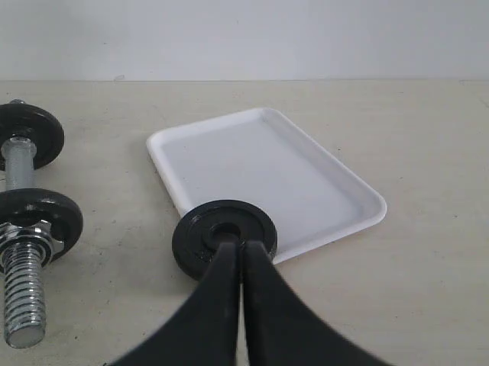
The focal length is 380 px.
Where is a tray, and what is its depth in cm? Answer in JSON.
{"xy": [260, 163], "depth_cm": 46.6}
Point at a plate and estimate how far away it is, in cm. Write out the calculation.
Pixel: (200, 237)
Endpoints: (173, 250), (270, 220)
Apparent size = sqrt((270 - 173)**2 + (250 - 220)**2) = 102 px
True size ~ 9.3 cm
Distance from the camera = focal length * true size / apparent size = 380 * 9.3 / 102 = 34.6 cm
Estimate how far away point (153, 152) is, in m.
0.474
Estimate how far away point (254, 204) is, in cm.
40.3
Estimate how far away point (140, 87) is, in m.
0.655
